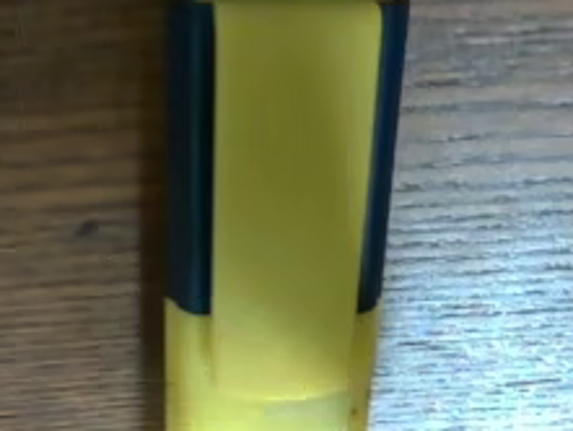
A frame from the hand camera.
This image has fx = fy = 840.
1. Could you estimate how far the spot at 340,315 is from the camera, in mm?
92 millimeters.
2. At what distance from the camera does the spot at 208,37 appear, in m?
0.081 meters.
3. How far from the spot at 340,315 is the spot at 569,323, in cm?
3.9 centimeters.
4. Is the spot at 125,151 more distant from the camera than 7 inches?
No.
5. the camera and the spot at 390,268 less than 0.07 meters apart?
No.
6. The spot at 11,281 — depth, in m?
0.103 meters.
